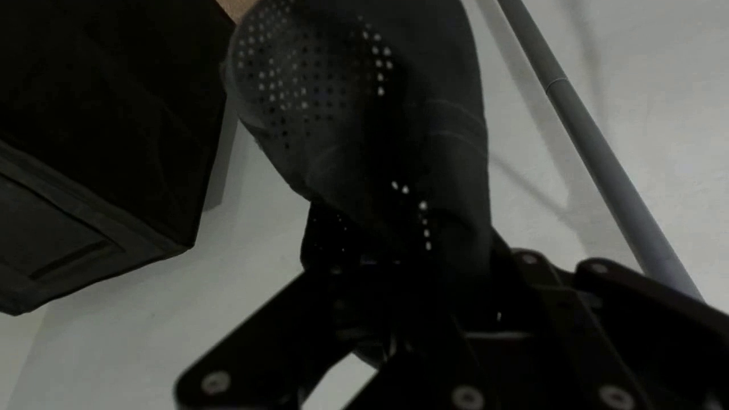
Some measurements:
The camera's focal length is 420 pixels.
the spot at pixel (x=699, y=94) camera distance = 54.0cm.
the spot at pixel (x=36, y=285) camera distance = 81.6cm.
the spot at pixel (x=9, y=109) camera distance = 53.8cm.
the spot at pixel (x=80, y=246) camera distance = 72.9cm.
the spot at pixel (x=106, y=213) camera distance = 63.1cm.
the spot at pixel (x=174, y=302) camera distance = 83.2cm.
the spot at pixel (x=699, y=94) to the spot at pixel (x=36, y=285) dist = 114.9cm.
